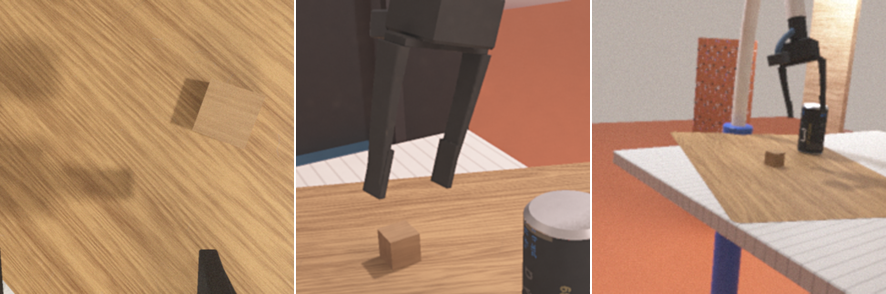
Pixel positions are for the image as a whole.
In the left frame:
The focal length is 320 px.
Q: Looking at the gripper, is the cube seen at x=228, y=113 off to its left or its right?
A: Right
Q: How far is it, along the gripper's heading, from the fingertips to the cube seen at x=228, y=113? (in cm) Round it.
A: 7 cm
